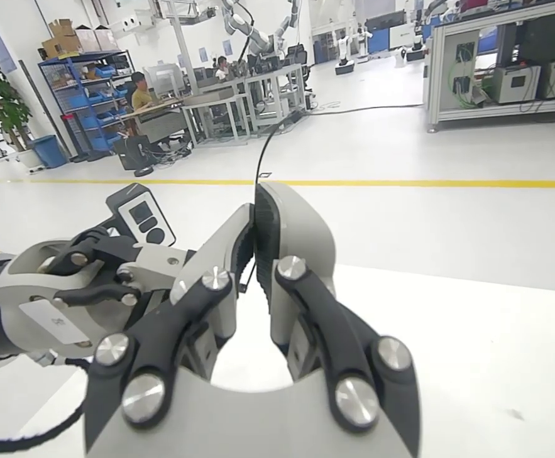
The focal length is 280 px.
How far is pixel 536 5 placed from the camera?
222.0 cm

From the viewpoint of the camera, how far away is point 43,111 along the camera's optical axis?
12.846 feet

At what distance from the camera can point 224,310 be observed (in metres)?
0.09

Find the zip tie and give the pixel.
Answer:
(260, 161)

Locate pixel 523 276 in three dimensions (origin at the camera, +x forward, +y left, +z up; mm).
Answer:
(1292, -1015, -182)

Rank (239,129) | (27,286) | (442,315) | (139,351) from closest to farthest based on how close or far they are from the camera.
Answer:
1. (139,351)
2. (27,286)
3. (442,315)
4. (239,129)

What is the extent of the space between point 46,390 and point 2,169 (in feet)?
18.80

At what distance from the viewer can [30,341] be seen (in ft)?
0.53

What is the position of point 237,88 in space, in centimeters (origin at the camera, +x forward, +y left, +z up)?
(369.5, 56.5, 198.8)

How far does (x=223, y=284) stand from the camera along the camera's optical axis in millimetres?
84

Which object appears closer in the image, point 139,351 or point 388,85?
point 139,351

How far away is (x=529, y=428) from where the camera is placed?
0.30 meters

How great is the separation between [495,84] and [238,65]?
2.85 m

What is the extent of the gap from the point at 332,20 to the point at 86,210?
5.63 metres

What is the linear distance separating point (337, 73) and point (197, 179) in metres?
4.53

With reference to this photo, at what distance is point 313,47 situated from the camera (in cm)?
561.2

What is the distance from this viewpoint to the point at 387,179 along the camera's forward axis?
7.188 ft

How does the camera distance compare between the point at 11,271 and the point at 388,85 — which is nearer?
the point at 11,271
